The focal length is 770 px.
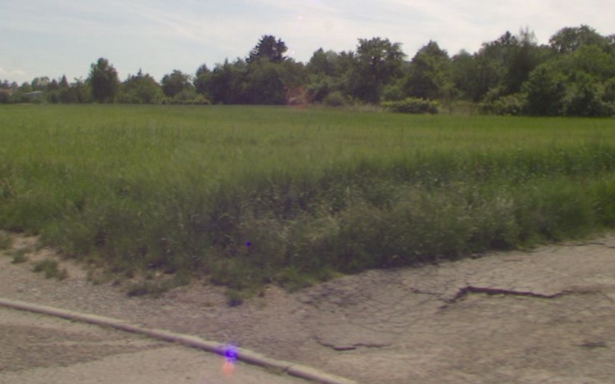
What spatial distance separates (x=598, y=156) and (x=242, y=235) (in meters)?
6.02

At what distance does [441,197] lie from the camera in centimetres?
875

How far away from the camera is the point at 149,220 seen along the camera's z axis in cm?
795

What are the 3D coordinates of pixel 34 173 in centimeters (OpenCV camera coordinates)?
(-413, -27, 1139)

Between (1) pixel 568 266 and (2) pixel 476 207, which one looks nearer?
(1) pixel 568 266

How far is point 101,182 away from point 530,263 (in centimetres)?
556

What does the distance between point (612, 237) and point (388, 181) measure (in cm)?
262

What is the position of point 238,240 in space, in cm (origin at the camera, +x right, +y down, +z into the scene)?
(-69, 45, 756)

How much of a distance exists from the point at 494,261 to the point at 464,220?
0.55 m

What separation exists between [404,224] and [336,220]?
0.64 meters

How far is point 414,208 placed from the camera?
760cm

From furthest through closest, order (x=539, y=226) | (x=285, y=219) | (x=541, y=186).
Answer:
1. (x=541, y=186)
2. (x=539, y=226)
3. (x=285, y=219)

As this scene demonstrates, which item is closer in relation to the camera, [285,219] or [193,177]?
[285,219]

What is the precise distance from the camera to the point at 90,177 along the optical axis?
9.60 m

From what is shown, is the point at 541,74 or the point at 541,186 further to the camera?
the point at 541,74

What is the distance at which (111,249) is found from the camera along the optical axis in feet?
25.9

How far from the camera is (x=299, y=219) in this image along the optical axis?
778 centimetres

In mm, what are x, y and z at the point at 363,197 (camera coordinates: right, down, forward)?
(603, 50, 8471)

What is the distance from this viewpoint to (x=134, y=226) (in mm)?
7958

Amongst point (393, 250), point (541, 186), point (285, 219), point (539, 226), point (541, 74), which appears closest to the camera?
point (393, 250)

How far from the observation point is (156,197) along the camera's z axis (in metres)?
8.42

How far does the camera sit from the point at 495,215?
810cm

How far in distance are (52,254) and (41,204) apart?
1829 millimetres
